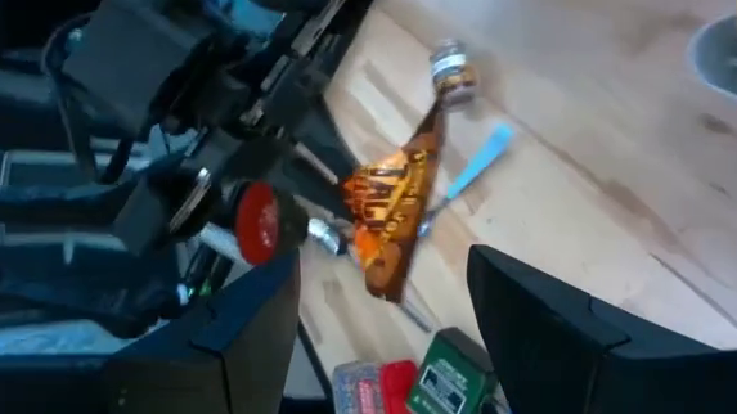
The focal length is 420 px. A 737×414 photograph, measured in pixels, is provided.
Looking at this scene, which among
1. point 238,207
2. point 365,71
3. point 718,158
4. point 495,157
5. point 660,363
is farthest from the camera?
point 238,207

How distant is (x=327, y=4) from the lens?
0.625 ft

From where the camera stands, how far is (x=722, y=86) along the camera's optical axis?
211mm

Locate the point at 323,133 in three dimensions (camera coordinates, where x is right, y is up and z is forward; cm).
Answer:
(-2.2, 3.5, 19.9)

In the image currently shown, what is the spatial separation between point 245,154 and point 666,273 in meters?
0.277

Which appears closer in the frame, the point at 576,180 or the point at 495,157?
the point at 576,180

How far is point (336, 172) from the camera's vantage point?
204 millimetres

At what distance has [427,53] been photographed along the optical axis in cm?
43.6

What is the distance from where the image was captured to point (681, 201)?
27.8cm

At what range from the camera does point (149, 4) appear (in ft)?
0.453

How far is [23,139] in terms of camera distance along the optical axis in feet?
7.631

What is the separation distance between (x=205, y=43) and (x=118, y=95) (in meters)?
0.044

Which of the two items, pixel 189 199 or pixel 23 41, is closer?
pixel 23 41

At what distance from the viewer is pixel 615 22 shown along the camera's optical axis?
310mm

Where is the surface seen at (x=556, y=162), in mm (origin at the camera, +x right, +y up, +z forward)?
(149, 35, 337)

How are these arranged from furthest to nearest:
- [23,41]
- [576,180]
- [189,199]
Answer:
[576,180], [189,199], [23,41]

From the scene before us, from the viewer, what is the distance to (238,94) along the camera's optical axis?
0.189 meters

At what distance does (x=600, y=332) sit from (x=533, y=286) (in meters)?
0.018

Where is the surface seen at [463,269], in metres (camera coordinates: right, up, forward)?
(0.088, -0.057, 0.393)

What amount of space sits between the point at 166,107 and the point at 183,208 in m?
0.058

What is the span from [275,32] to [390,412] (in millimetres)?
340

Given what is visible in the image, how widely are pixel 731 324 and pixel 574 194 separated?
0.394 feet

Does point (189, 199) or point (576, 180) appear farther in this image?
point (576, 180)
